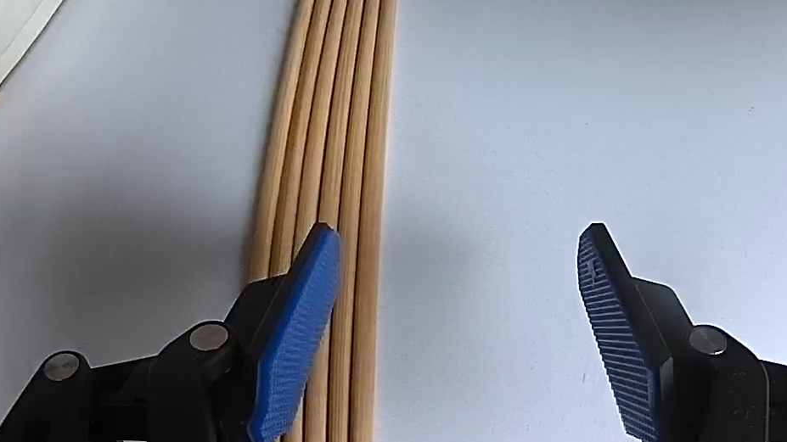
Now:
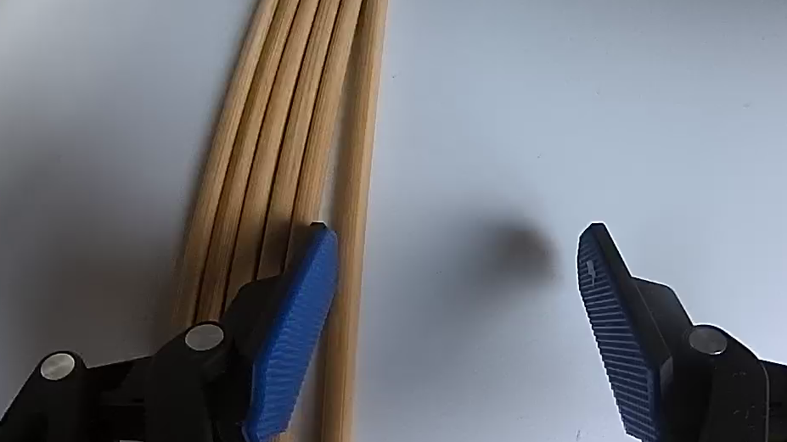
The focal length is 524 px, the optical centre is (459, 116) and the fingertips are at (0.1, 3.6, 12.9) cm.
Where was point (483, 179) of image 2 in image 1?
[492, 181]
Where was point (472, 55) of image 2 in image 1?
[474, 73]
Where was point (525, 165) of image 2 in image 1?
[527, 171]
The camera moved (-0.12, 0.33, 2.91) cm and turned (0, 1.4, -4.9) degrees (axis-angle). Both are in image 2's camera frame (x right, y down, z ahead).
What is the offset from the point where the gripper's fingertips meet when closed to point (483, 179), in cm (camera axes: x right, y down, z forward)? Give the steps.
In image 1: (492, 181)
Lens distortion: small
Corrected for the turn = (492, 181) rotated by (0, -1.4, 4.9) degrees = (474, 183)
Parallax in x = 474 - 483 = -9 px, too small to triangulate
Depth by eye ≈ 14.1 cm
Right of the camera = (x - centre x) * depth / focal length = (483 - 459) * 14.1 / 524 = 0.6 cm
Down from the camera = (y - centre y) * depth / focal length = (179 - 116) * 14.1 / 524 = 1.7 cm
From the fingertips = (right, down, depth) - fingertips = (0.6, 1.7, 14.1) - (0.1, 3.6, 12.9) = (0.5, -1.9, 1.2) cm
If I closed now, would that point be between the fingertips? no
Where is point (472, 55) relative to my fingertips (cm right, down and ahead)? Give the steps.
In image 1: (474, 73)
Lens distortion: small
Corrected for the turn = (474, 73) rotated by (0, -1.4, 4.9) degrees = (465, 74)
Parallax in y = 74 - 55 = 19 px
Pixels from centre = 74 - 116 = -42 px
Depth = (focal length * move down - pixels from centre * move ahead) / parallax = (524 * 0.33 - (-42) * 2.91) / 19 = (172.92 - (-122.22)) / 19 = 295.14 / 19 = 15.5 cm
Right of the camera = (x - centre x) * depth / focal length = (472 - 459) * 15.5 / 524 = 0.4 cm
Down from the camera = (y - centre y) * depth / focal length = (55 - 116) * 15.5 / 524 = -1.8 cm
From the fingertips = (right, down, depth) - fingertips = (0.4, -1.8, 15.5) - (0.1, 3.6, 12.9) = (0.3, -5.4, 2.6) cm
If I closed now, would that point be between the fingertips? no
